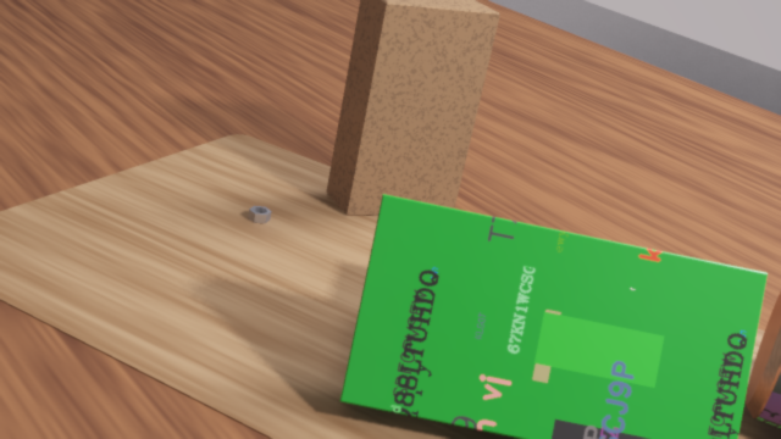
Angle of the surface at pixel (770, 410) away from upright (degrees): 31
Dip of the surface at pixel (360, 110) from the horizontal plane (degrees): 89
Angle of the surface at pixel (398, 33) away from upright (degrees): 0
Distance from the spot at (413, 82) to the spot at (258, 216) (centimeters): 10.2
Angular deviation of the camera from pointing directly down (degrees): 67
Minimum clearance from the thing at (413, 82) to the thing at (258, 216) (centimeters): 4.3
